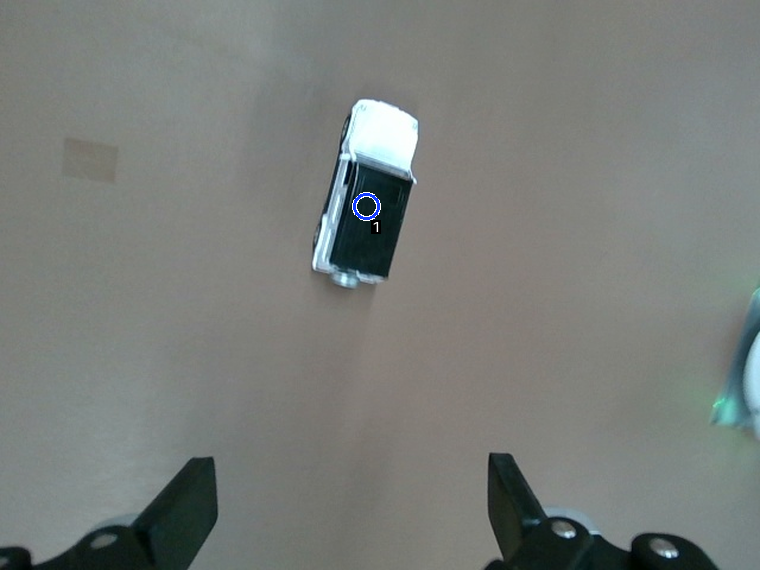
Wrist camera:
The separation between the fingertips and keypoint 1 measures 196 mm.
